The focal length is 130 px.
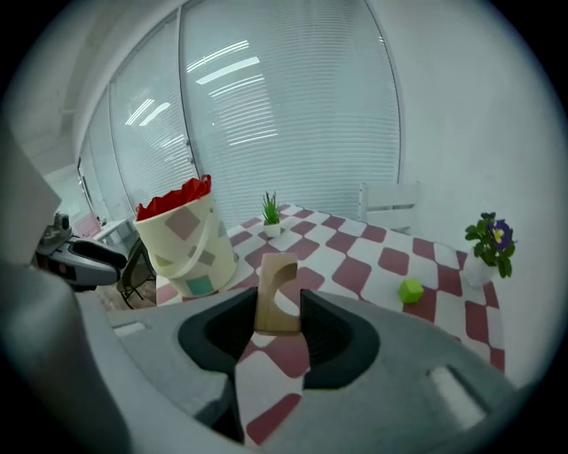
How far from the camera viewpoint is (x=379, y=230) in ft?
1.197

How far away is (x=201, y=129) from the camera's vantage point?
22.74 inches

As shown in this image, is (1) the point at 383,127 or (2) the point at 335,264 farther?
(1) the point at 383,127

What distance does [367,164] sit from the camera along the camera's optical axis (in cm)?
54.6

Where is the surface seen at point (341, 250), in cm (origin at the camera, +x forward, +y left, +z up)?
(32.0, -14.9, -6.6)

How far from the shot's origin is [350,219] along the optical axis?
450 mm

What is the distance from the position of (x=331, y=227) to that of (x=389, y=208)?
0.409m

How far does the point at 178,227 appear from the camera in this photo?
183mm

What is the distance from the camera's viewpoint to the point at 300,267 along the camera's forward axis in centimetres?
29.3

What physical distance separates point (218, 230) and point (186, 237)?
0.068m

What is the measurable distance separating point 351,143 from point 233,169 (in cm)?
59.9

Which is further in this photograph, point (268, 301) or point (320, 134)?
point (320, 134)

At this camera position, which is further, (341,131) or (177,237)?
(341,131)

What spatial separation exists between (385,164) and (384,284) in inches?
23.53

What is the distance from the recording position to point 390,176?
1.784 feet

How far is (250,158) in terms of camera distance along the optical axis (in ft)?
2.061

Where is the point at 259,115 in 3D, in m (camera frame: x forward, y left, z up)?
(0.523, 0.107, 0.510)

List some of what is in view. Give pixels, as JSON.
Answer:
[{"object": "green block", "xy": [411, 289]}, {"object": "tan arch-shaped block", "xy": [276, 293]}]
